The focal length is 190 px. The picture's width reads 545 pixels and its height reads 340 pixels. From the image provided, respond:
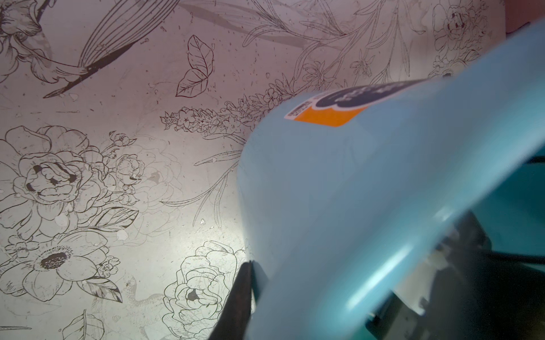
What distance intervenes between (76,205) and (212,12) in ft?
0.806

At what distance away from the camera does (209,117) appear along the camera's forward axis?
22.8 cm

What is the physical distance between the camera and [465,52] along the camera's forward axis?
339 millimetres

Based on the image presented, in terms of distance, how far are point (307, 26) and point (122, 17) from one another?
0.686 ft

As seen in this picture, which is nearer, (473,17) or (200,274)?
(200,274)

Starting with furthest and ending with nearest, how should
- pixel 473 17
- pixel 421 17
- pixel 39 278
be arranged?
pixel 473 17 > pixel 421 17 > pixel 39 278

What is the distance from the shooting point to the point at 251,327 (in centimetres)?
6.1

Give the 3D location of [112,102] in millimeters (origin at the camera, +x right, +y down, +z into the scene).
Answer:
(-158, -63, 199)

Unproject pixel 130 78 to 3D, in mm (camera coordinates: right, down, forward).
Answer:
(-141, -87, 201)

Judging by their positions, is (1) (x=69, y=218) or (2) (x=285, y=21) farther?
(2) (x=285, y=21)

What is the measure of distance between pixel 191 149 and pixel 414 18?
15.11 inches

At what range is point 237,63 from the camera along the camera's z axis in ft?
0.753

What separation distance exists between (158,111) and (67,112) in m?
0.082

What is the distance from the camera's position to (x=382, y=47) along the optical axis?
0.941 ft

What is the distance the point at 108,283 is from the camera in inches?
8.62

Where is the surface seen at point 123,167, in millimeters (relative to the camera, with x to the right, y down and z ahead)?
(-154, 1, 209)

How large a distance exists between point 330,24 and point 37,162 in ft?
1.204

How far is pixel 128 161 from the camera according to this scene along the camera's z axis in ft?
0.687

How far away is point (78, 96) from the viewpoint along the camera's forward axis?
0.625 ft

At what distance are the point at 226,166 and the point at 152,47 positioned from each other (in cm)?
14.3

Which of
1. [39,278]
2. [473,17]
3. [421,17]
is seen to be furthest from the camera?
[473,17]

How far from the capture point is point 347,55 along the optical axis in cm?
27.1

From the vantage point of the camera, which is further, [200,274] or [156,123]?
[200,274]
